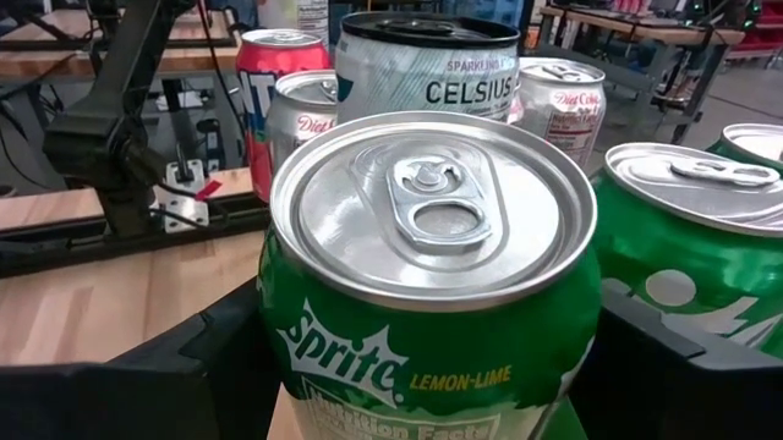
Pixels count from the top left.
Euclidean distance, fingertips → the green Sprite can at (428, 330)? Round it.

5 centimeters

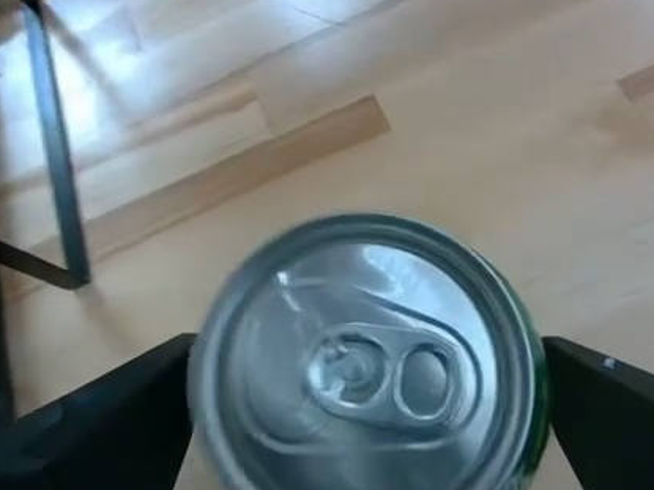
Euclidean distance, fingertips → the green soda can at (366, 372)? Round it.

3 centimeters

